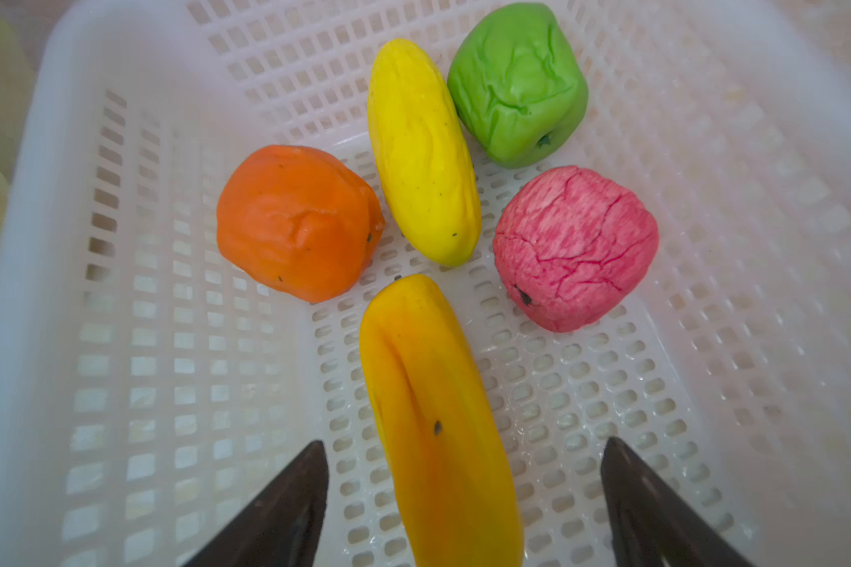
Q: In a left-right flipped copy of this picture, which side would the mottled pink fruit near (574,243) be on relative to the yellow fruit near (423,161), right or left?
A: left
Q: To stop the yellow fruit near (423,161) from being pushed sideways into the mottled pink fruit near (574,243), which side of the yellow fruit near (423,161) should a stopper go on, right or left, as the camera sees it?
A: right
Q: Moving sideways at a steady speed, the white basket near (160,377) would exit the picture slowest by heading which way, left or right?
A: right
